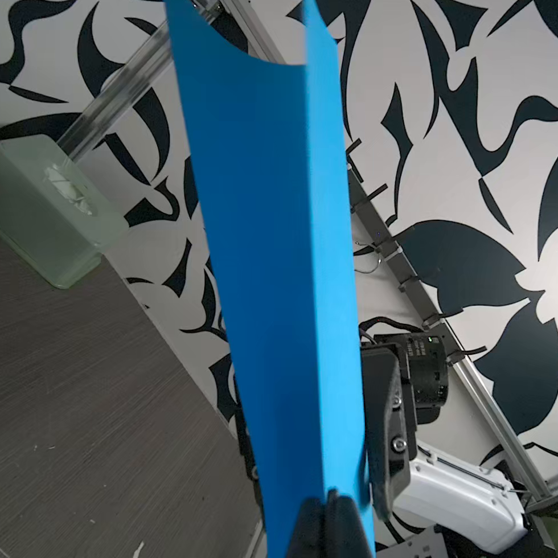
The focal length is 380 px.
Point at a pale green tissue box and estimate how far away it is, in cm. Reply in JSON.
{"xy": [46, 210], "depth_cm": 55.3}
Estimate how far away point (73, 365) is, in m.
0.56
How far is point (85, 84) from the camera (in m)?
0.65
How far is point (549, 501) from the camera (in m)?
0.70
